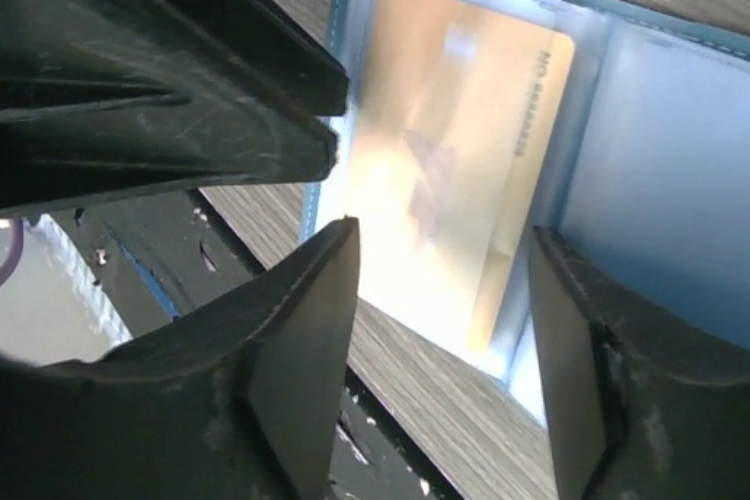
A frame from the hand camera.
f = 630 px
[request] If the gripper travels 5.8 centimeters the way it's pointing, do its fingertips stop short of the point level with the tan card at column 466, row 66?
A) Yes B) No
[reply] B)
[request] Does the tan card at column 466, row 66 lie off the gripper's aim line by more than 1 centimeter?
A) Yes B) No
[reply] A)
